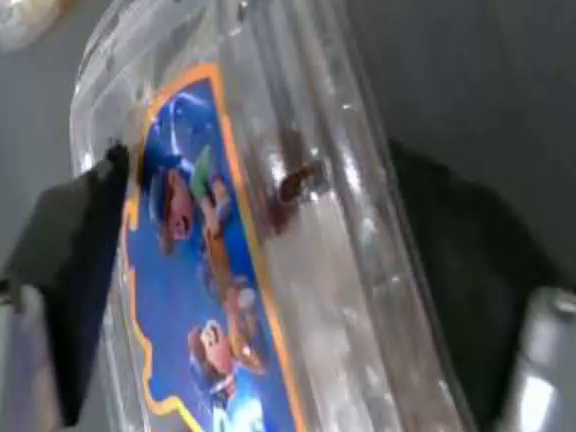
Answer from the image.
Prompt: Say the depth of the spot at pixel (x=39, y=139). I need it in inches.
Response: 8.8 in

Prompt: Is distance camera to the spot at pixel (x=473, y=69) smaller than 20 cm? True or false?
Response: True

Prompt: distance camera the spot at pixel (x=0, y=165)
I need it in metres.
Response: 0.242 m

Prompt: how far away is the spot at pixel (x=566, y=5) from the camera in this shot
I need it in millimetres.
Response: 121 mm

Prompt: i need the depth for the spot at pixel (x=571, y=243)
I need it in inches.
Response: 4.7 in

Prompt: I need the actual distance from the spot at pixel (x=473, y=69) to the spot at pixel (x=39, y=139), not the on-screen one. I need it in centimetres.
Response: 19.4 cm

